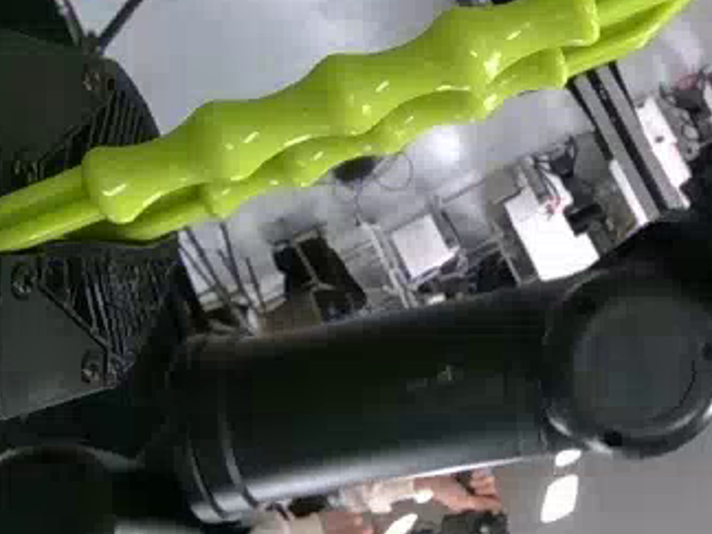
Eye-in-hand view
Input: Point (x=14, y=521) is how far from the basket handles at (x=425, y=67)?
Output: Approximately 0.268 m.
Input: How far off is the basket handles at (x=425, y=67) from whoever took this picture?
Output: Approximately 0.159 m.
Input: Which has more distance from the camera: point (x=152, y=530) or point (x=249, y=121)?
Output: Point (x=152, y=530).
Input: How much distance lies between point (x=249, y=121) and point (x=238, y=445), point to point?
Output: Approximately 0.212 m.
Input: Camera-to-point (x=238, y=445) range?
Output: Approximately 0.349 m.
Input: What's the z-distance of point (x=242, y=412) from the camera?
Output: Approximately 0.351 m.
